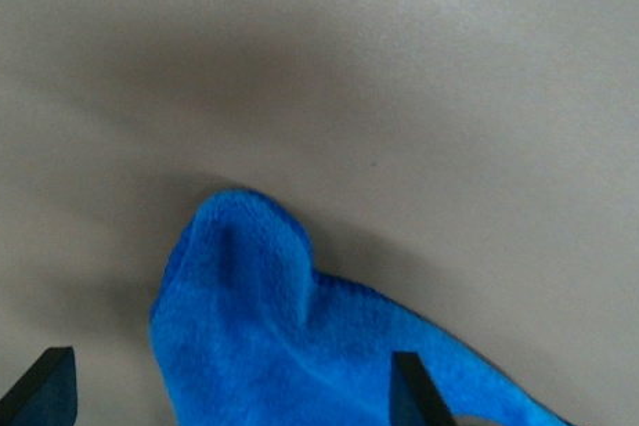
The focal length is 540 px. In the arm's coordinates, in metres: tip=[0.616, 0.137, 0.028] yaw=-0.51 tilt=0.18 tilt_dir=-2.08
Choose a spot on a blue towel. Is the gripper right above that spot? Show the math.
Blue towel: at (274, 349)
Where the gripper would land: (241, 323)
Gap right in the image ≈ 0.012 m
Gap up in the image ≈ -0.012 m
Image right, in the arm's axes = (cos(yaw), sin(yaw)) = (cos(-0.51), sin(-0.51)) = (0.873, -0.488)
Image up, in the arm's axes = (-sin(yaw), cos(yaw)) = (0.488, 0.873)
Move = gap right × image right + gap up × image up = 0.012 × (0.873, -0.488) + (-0.012) × (0.488, 0.873) = (0.005, -0.016) m
Goal = tip + move = (0.616, 0.137) + (0.005, -0.016) = (0.621, 0.121) m
Distance to move = √(0.005² + (-0.016)²) = 0.017 m
Lined up (within 0.02 m)? 0.017 < 0.02, so yes
